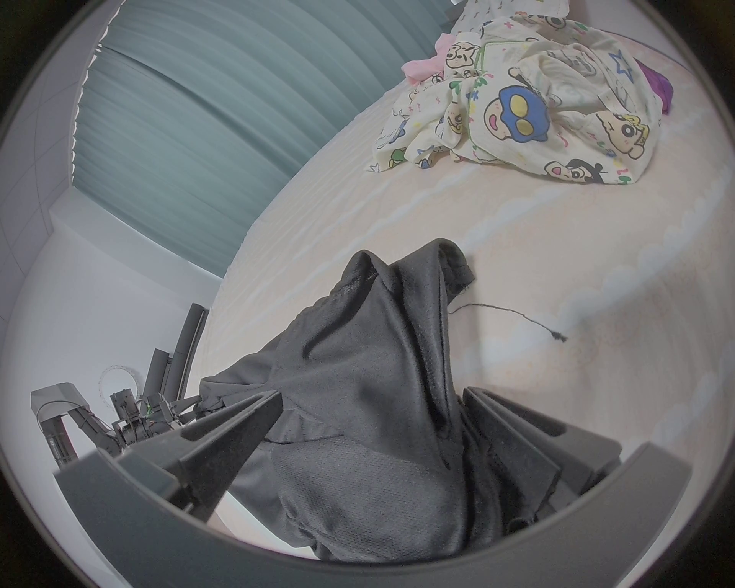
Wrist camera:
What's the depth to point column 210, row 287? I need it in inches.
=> 80.3 in.
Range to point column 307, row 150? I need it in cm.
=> 118.2 cm.
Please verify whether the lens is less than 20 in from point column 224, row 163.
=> No.
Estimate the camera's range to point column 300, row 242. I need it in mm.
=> 355 mm.
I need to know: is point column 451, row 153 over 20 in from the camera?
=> No.
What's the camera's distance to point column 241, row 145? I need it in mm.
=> 1060 mm.
